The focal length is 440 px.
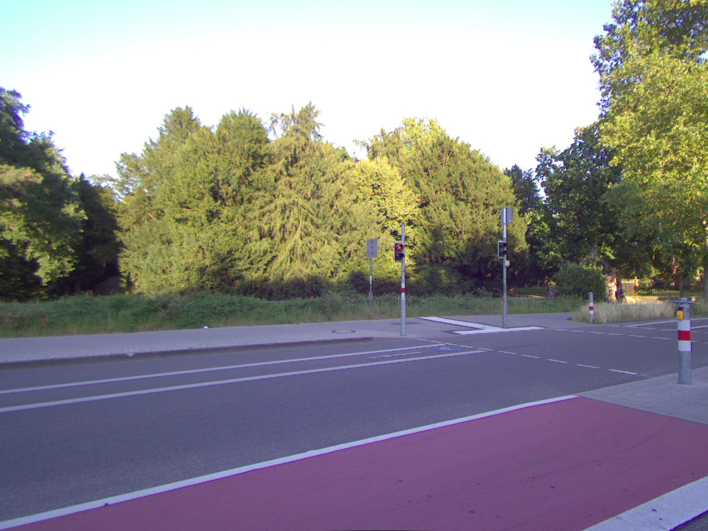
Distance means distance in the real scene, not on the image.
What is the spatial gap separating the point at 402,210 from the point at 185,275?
1808 cm

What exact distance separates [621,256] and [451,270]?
93.4ft

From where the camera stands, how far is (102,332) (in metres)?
13.5

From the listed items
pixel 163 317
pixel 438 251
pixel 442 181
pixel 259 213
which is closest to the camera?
pixel 163 317

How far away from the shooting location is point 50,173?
1423 inches

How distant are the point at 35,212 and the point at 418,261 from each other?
1207 inches

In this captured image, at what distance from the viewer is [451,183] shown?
42.5 m

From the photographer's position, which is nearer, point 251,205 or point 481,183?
point 251,205

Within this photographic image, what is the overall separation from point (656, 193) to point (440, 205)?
19.8 m

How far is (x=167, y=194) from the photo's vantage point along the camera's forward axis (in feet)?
113

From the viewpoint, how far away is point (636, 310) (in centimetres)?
1901

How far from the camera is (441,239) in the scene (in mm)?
39629

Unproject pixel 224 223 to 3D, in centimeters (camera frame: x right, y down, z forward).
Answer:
(-1007, -315, 3475)

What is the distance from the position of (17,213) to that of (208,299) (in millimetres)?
27155

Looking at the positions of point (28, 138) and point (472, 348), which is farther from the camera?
point (28, 138)

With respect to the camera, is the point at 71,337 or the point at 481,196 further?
the point at 481,196

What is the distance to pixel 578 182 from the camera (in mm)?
48366

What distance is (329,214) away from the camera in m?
33.9

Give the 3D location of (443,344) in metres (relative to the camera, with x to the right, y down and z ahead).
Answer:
(2.27, 1.91, 10.89)

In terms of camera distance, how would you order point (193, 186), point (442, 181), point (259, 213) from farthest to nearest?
point (442, 181), point (259, 213), point (193, 186)

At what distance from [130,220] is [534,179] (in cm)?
4865

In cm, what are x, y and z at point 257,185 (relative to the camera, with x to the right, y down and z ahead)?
(-787, -636, 3659)

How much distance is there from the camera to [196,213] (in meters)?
33.1
